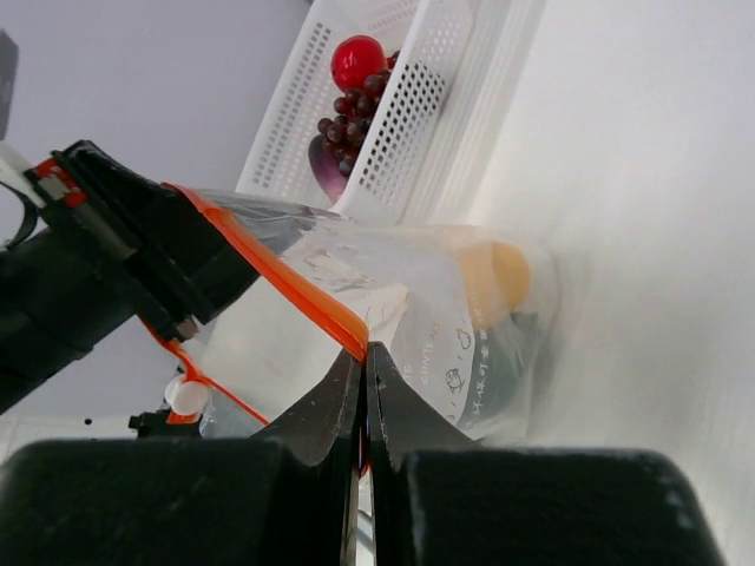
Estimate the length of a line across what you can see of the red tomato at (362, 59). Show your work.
Physical span ≈ 6.8 cm
Edge pixels: (333, 74), (381, 50)
Span in pixels = √((381 − 333)² + (74 − 50)²) = 54 px
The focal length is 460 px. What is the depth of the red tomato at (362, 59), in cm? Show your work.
Depth = focal length × physical span / span in pixels = 460 × 6.8 / 54 = 57.9 cm
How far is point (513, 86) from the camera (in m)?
0.47
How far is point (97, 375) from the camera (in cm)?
75.4
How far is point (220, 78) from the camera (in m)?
0.78
